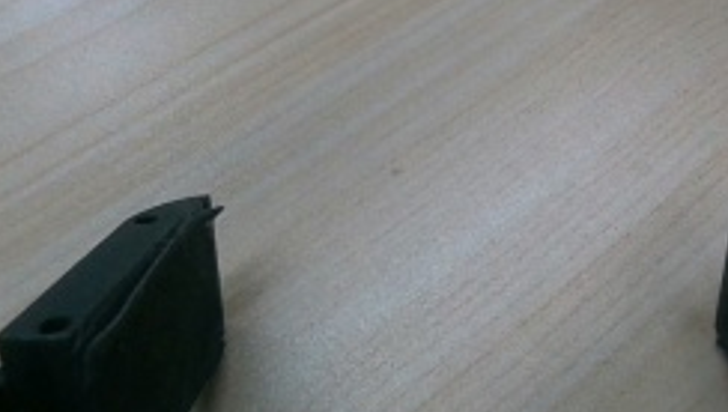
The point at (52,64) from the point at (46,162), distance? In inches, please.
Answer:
About 0.9 in
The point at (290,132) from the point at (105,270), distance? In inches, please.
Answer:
About 2.3 in
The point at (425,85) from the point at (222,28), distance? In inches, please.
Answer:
About 1.7 in
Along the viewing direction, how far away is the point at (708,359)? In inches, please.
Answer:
About 3.9 in
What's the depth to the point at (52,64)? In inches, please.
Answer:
About 5.3 in
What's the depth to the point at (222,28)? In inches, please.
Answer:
About 5.3 in
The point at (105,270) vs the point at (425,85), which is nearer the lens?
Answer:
The point at (105,270)
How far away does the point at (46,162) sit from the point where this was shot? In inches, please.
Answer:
About 4.8 in
